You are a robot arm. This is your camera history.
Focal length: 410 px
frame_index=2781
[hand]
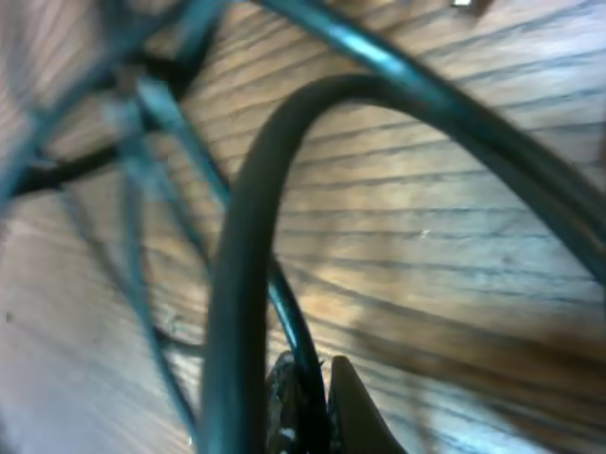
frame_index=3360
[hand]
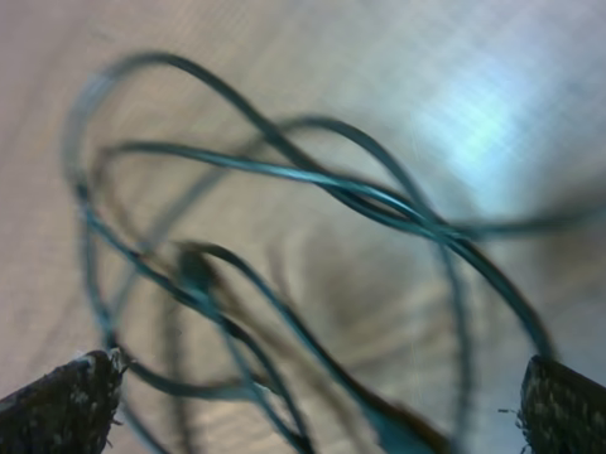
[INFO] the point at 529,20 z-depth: 12.0 centimeters
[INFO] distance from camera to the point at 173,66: 19.2 centimeters
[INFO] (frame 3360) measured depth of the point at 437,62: 13.5 centimeters
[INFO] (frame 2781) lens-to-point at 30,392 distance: 29.6 centimeters
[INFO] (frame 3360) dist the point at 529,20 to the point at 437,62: 2.9 centimeters
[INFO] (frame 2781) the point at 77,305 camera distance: 23.7 centimeters
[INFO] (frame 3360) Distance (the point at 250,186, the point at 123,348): 12.7 centimeters
